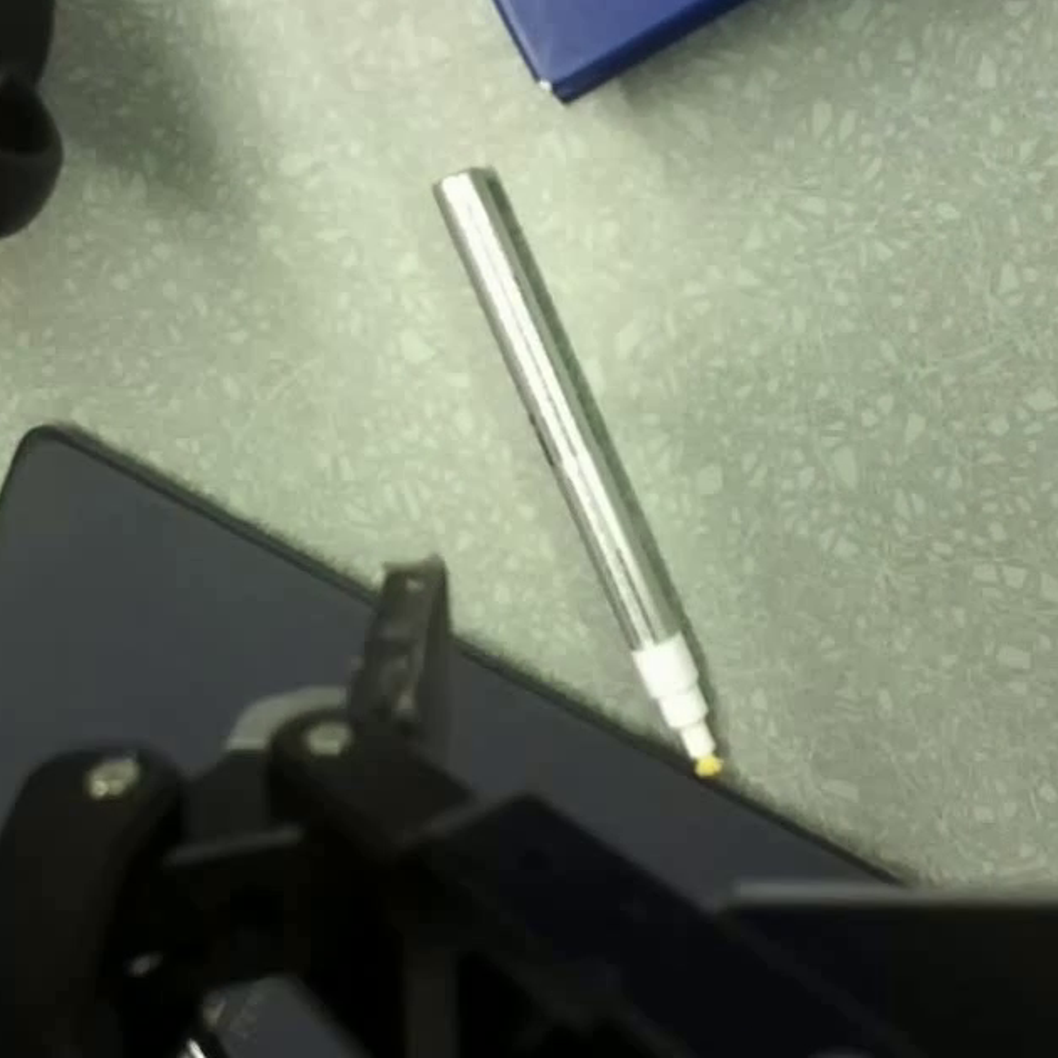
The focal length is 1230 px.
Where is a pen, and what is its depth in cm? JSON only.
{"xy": [469, 195], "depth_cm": 24.1}
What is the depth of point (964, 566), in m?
0.232
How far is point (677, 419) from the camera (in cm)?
24.1
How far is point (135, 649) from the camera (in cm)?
27.3
